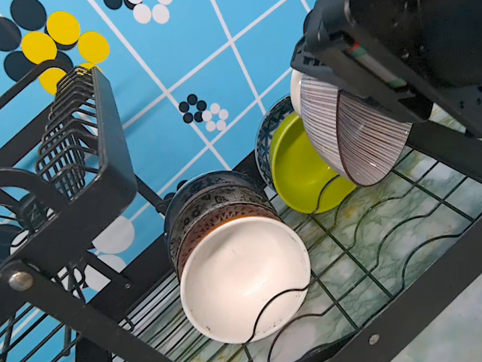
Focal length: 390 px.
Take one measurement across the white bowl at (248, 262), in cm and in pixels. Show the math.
Actual size ≈ 11.9 cm
Opposite edges: (196, 328), (293, 231)
Size in the image = √((293 - 196)² + (328 - 231)²) = 137 px
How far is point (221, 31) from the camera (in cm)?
52.2
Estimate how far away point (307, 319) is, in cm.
37.2
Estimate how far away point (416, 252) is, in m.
0.356
